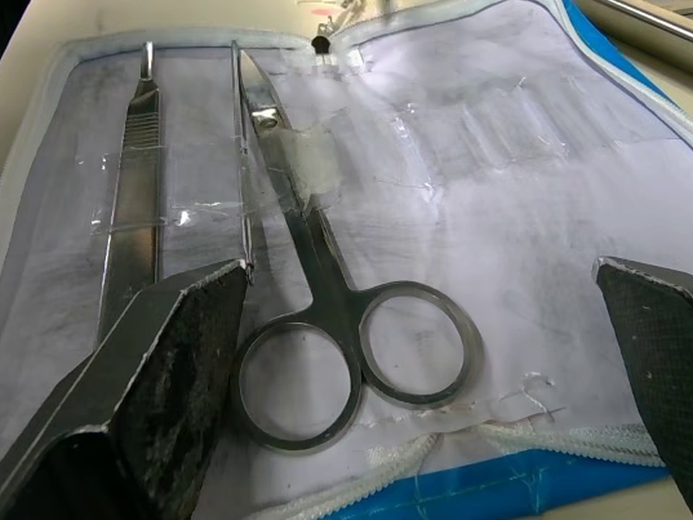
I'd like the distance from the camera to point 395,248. 11.3 cm
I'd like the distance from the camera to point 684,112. 12.9 cm
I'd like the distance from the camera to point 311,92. 14.7 cm
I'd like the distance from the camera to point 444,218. 11.6 cm
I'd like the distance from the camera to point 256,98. 14.2 cm
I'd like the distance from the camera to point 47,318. 9.8 cm
